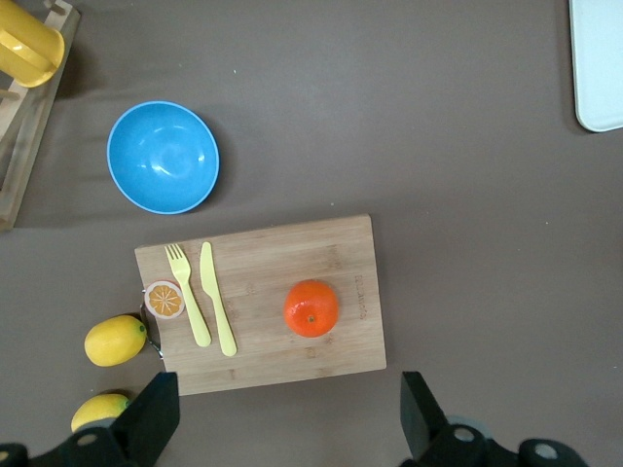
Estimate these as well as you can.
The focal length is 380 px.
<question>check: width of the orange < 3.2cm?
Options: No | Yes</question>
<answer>No</answer>
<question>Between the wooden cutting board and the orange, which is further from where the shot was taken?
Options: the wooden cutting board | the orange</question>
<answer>the wooden cutting board</answer>
